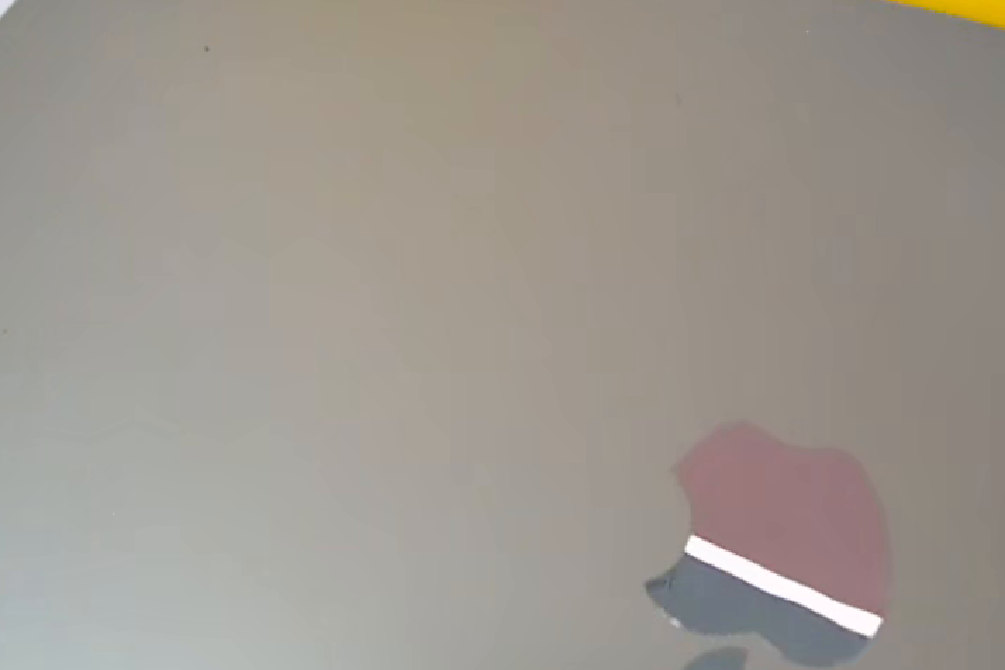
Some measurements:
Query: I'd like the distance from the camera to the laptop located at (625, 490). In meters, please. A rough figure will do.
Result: 0.12
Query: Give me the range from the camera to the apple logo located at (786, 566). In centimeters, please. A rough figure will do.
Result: 12
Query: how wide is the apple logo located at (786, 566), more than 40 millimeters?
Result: No.
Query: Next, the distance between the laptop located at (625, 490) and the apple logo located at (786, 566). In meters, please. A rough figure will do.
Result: 0.02
